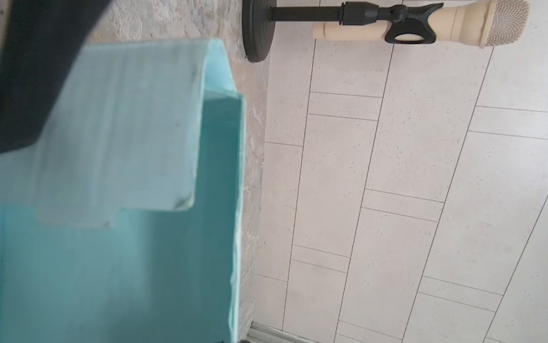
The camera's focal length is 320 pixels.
Tell me how far into the scene the spot at pixel 406,258 sits, measured from the camera. 68.5 cm.
Which would the camera see as farther away: the spot at pixel 410,66 or the spot at pixel 258,234? The spot at pixel 258,234.
Please verify whether the lens is less than 80 cm from the spot at pixel 467,11. (yes/no) Yes.
the depth at the spot at pixel 488,26? 39.5 cm.
Depth to the spot at pixel 145,160, please. 6.4 cm.
Tell me how far it is between the spot at pixel 488,26 and the spot at pixel 410,66. 17.1 cm.
Can you measure the spot at pixel 145,160 to the spot at pixel 406,258? 70.1 cm.
distance the spot at pixel 296,13 and the spot at pixel 258,234 44.4 cm.
